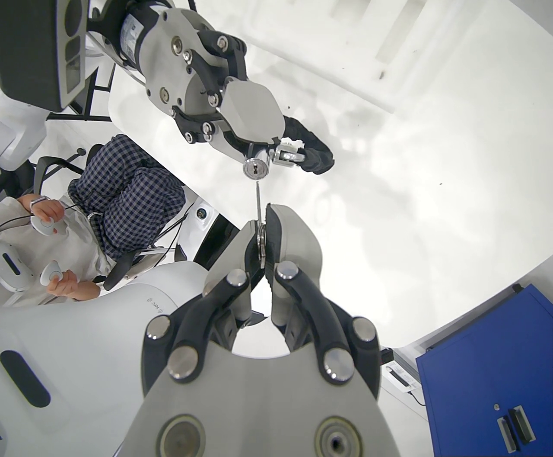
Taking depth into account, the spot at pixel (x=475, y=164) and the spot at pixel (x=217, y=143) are 417 millimeters apart.
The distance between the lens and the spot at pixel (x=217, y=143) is 170 millimeters.
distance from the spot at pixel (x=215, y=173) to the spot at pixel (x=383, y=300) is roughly 489 millimeters
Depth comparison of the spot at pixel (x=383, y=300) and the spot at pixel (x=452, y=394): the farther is the spot at pixel (x=452, y=394).
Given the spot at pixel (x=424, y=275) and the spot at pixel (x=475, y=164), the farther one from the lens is the spot at pixel (x=424, y=275).
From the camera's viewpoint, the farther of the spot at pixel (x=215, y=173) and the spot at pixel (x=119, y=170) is the spot at pixel (x=119, y=170).
